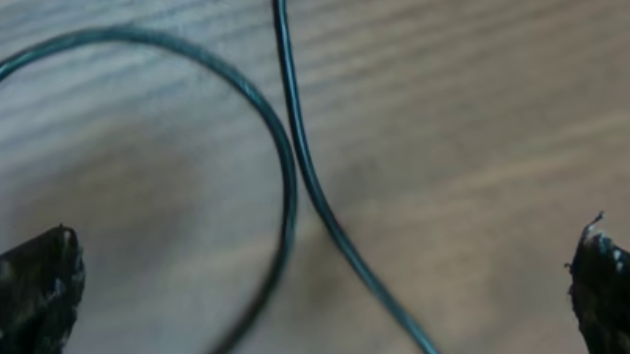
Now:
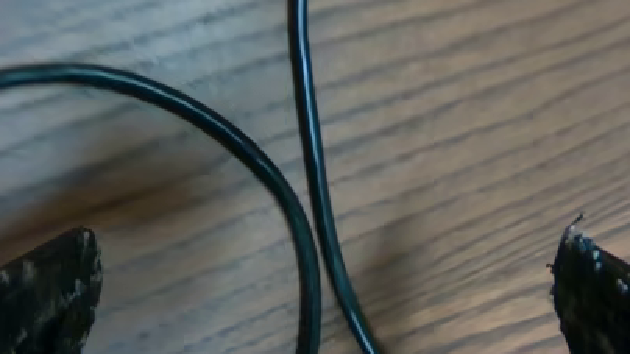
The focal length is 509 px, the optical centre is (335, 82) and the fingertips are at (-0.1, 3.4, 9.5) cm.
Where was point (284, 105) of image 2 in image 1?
[270, 57]
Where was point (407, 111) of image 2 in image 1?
[361, 63]
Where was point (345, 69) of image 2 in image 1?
[314, 32]
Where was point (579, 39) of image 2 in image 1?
[494, 13]
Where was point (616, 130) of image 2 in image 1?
[525, 81]
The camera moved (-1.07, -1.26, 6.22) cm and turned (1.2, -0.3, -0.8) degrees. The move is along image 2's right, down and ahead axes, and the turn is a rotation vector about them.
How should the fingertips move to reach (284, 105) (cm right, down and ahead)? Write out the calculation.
In image 1: (270, 57)
Lens distortion: small
Without the rotation = (270, 57) rotated by (-1.2, 0.3, 0.8) degrees = (273, 67)
Parallax in y = 67 − 105 = -38 px
Pixels from centre = 67 − 82 = -15 px
Depth = (focal length × move down − pixels from centre × move ahead) ÷ parallax = (509 × (-1.26) − (-15) × 6.22) ÷ (-38) = (-641.34 − (-93.3)) ÷ (-38) = -548.04 ÷ (-38) = 14.4 cm
Right of the camera = (x − centre x) × depth ÷ focal length = (284 − 335) × 14.4 ÷ 509 = -1.4 cm
Down from the camera = (y − centre y) × depth ÷ focal length = (105 − 82) × 14.4 ÷ 509 = 0.7 cm
Offset = (right, down, depth) − fingertips = (-1.4, 0.7, 14.4) − (-0.1, 3.4, 9.5) = (-1.3, -2.7, 4.9) cm
Between the fingers? no
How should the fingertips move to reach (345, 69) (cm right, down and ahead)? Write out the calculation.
In image 1: (314, 32)
Lens distortion: small
Without the rotation = (314, 32) rotated by (-1.2, 0.3, 0.8) degrees = (317, 42)
Parallax in x = 317 − 345 = -28 px
Pixels from centre = 317 − 335 = -18 px
Depth = (focal length × move right − pixels from centre × move ahead) ÷ parallax = (509 × (-1.07) − (-18) × 6.22) ÷ (-28) = (-544.63 − (-111.96)) ÷ (-28) = -432.67 ÷ (-28) = 15.5 cm
Right of the camera = (x − centre x) × depth ÷ focal length = (345 − 335) × 15.5 ÷ 509 = 0.3 cm
Down from the camera = (y − centre y) × depth ÷ focal length = (69 − 82) × 15.5 ÷ 509 = -0.4 cm
Offset = (right, down, depth) − fingertips = (0.3, -0.4, 15.5) − (-0.1, 3.4, 9.5) = (0.4, -3.8, 6.0) cm
Between the fingers? no
